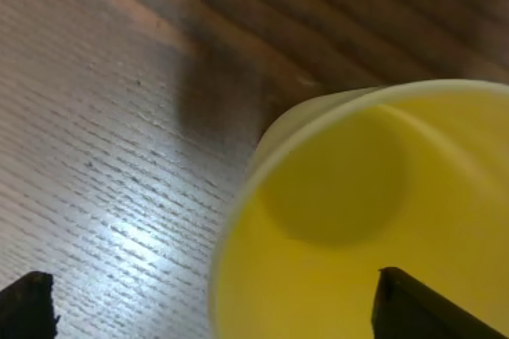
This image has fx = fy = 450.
Robot, how far are your fingertips from the yellow cup? -> 9.5 cm
